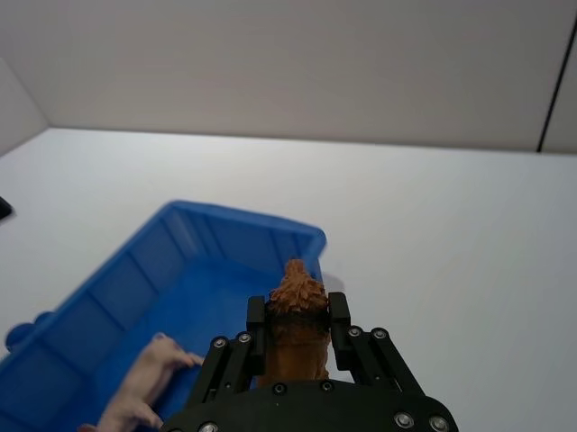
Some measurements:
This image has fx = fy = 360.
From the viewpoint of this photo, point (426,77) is 41.6 centimetres away.
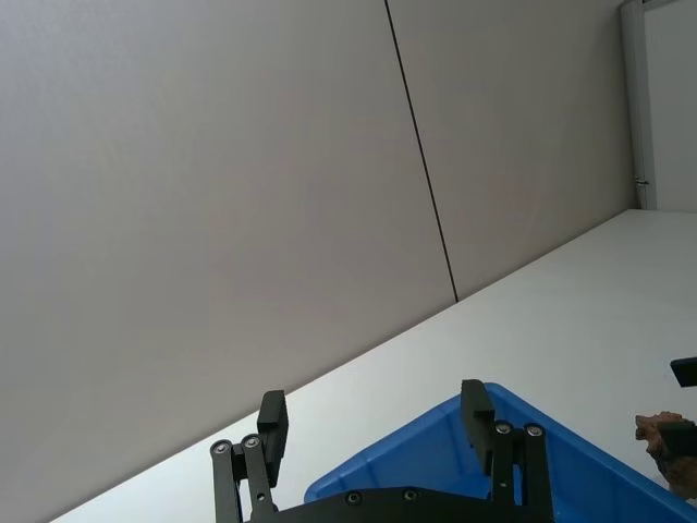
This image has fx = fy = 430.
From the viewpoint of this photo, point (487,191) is 65.1 centimetres away.
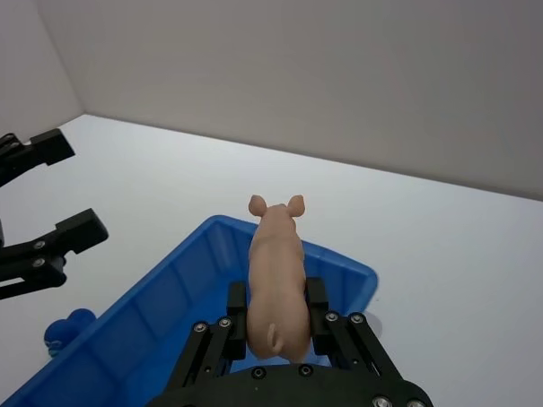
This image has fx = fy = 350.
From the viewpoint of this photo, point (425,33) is 39.0 centimetres away.
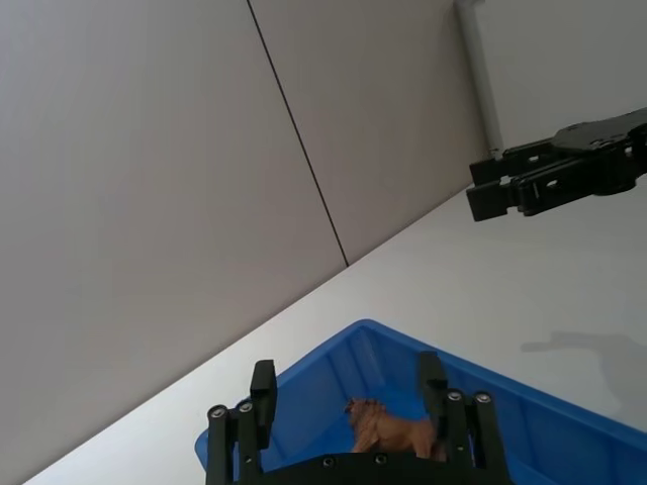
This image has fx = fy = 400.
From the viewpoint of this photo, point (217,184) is 54.3 centimetres away.
